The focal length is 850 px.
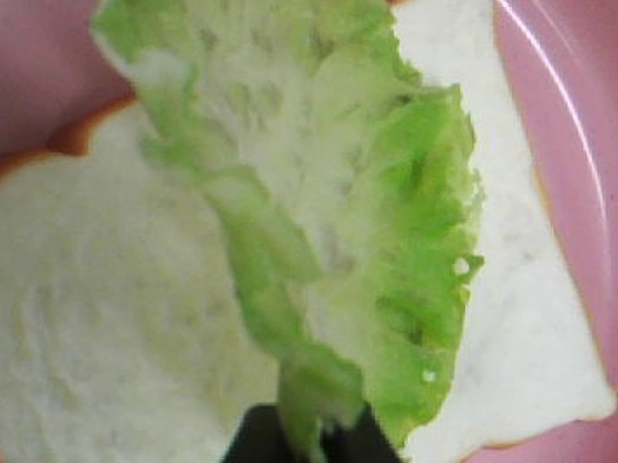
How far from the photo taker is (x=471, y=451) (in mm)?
186

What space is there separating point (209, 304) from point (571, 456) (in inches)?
4.28

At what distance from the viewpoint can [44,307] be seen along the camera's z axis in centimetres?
15.0

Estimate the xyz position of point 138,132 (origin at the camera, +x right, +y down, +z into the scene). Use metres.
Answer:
(-0.031, -0.018, 0.158)

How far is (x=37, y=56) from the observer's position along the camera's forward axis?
0.171 m

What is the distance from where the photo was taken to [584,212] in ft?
0.718

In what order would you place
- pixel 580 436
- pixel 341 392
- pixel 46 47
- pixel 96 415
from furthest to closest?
pixel 580 436 > pixel 46 47 > pixel 96 415 > pixel 341 392

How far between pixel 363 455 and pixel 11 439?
0.251ft

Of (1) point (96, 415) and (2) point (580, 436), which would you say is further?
(2) point (580, 436)

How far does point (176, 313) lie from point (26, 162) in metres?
0.038

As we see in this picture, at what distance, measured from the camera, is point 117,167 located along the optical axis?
0.511ft

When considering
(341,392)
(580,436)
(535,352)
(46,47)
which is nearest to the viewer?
(341,392)

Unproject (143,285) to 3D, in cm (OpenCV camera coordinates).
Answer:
(-3.0, 1.0, 15.6)

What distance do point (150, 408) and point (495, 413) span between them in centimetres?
7.8

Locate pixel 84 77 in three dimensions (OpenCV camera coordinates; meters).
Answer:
(-0.046, -0.032, 0.175)

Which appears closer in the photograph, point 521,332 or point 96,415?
point 96,415

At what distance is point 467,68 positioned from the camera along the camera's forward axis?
0.190m

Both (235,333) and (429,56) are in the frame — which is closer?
(235,333)

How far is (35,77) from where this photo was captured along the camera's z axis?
171 mm

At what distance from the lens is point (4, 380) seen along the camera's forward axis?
0.148 m

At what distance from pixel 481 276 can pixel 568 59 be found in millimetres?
63

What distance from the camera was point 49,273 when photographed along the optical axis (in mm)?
150
